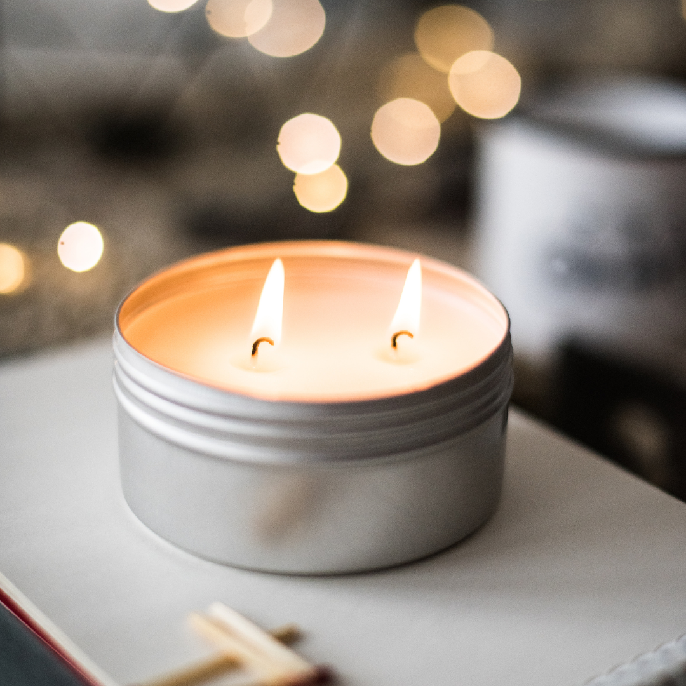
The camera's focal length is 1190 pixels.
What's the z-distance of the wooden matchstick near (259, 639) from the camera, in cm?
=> Approximately 25cm.
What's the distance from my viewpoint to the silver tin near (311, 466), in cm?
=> Approximately 25cm.
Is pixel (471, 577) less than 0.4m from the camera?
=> Yes.
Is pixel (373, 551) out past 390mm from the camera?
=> No.
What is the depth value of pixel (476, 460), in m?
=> Approximately 0.27m.
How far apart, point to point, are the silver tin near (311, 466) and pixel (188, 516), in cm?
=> Approximately 3cm.
